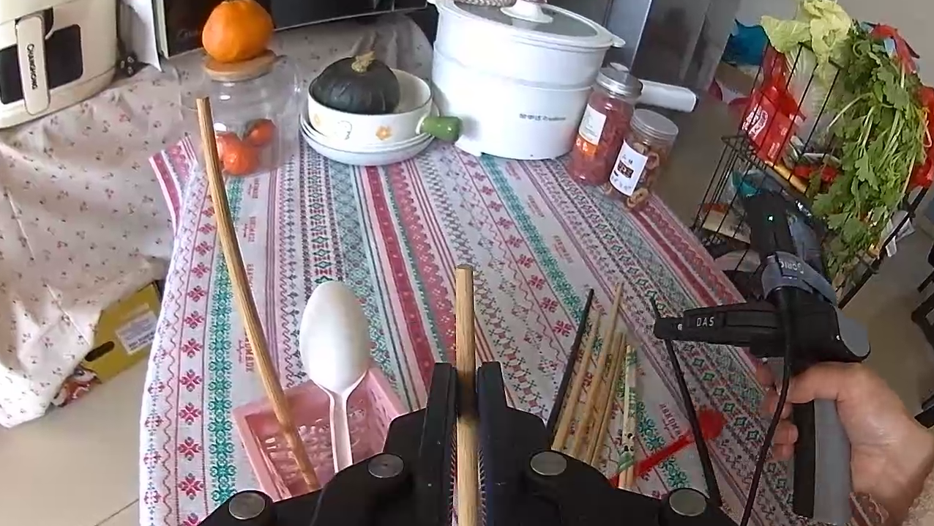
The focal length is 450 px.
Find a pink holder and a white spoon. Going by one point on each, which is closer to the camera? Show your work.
Pink holder: at (372, 403), depth ≈ 22.7 cm
White spoon: at (332, 330), depth ≈ 19.4 cm
Comparison: 19.4 < 22.7
Closer: white spoon
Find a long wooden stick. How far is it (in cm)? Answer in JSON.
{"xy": [247, 308], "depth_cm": 15.8}
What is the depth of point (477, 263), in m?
0.434
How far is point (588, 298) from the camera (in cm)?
41.8
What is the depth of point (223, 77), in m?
0.405
